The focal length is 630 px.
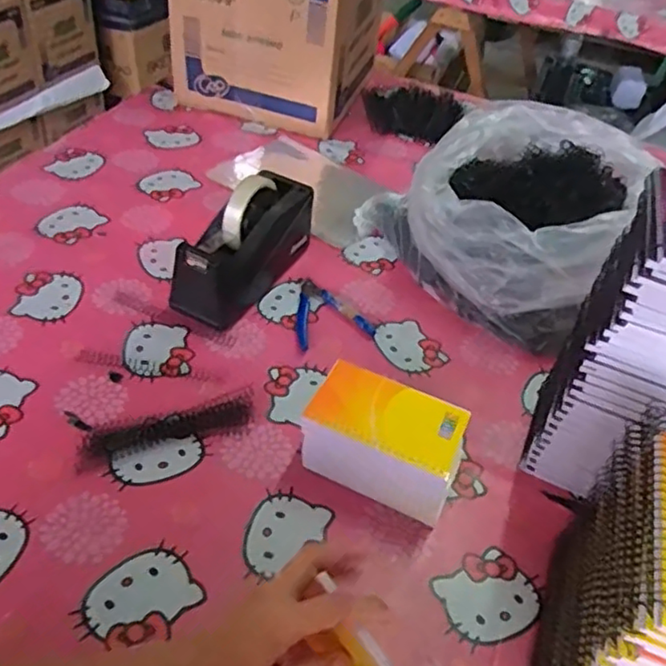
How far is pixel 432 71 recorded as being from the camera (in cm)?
255.5

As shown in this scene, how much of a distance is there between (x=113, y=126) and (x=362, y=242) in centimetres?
48.2

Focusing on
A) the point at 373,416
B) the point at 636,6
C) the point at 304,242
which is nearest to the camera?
the point at 373,416

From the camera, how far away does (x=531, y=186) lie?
2.500ft

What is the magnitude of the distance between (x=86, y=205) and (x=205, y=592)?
57.7cm

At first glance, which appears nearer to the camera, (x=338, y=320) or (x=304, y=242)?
(x=338, y=320)

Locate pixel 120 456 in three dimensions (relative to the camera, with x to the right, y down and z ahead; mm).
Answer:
(-194, 113, 577)

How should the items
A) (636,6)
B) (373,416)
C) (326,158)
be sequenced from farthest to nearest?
1. (636,6)
2. (326,158)
3. (373,416)

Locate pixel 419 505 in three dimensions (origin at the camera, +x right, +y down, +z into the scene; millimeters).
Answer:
(76, 152, 556)

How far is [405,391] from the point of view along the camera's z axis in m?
0.58

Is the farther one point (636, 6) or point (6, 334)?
point (636, 6)

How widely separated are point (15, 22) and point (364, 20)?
1501 millimetres

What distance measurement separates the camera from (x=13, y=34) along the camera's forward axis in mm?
2045

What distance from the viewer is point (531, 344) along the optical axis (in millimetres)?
732

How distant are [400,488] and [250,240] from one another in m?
0.34

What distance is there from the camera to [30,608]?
48.1 centimetres

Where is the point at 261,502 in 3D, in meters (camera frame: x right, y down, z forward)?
(-0.063, 0.151, 0.561)

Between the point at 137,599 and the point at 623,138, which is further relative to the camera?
the point at 623,138

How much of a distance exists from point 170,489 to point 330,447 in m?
0.15

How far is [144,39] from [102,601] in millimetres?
2566

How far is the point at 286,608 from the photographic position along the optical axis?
0.41 metres

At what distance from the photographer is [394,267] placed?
838 millimetres

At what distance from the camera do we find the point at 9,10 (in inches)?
79.28
